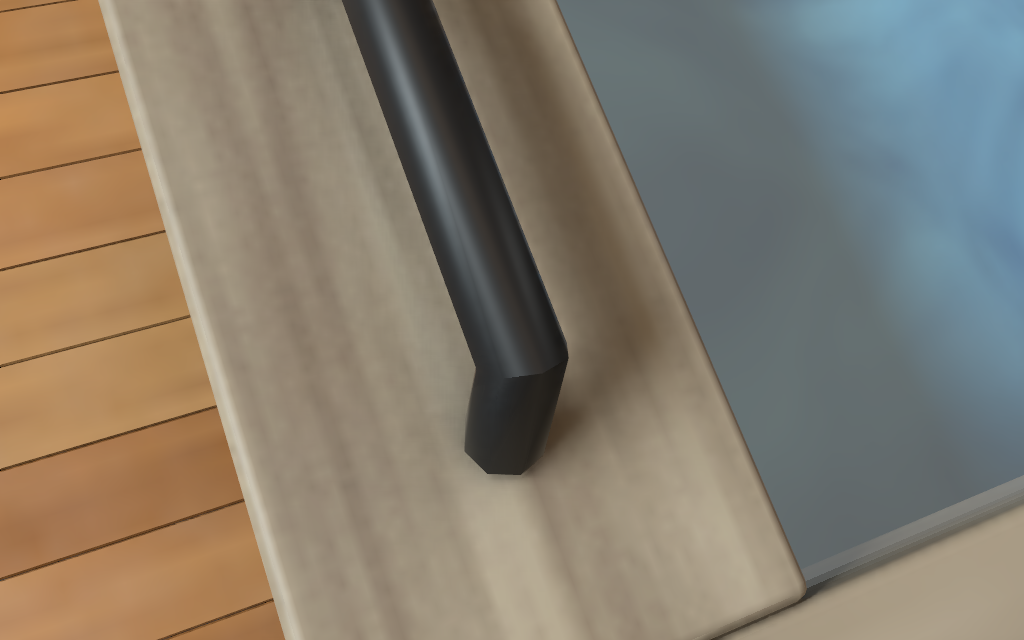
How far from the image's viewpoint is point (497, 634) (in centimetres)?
10.5

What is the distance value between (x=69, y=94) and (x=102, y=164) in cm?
5.2

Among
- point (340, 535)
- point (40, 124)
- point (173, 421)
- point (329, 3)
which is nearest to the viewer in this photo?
point (340, 535)

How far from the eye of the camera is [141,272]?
564 mm

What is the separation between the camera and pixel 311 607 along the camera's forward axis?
0.335ft

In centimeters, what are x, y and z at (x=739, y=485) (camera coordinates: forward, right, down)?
(11.7, 2.8, 2.0)

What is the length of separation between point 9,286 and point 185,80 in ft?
1.619

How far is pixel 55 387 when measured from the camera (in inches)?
20.99

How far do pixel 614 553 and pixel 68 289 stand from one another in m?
0.519

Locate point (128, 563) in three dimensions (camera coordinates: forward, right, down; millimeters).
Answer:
(512, -207, 131)

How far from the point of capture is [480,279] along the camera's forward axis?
0.095 metres

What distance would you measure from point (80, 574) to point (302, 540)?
18.31 inches

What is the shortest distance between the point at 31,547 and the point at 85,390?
0.088m

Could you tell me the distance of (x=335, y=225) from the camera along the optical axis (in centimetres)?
11.7

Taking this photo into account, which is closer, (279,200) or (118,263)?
(279,200)

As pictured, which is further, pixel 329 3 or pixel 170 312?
pixel 170 312

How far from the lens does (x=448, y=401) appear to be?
0.369ft

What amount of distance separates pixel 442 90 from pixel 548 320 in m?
0.027

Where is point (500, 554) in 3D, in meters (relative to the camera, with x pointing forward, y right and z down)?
(0.108, -0.001, 0.027)

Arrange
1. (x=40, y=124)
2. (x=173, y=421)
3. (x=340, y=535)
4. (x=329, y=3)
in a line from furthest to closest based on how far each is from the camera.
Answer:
1. (x=40, y=124)
2. (x=173, y=421)
3. (x=329, y=3)
4. (x=340, y=535)

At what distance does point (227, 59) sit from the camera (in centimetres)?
12.1

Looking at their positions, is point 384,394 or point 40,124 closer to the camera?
point 384,394

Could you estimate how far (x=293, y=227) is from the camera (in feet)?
0.379
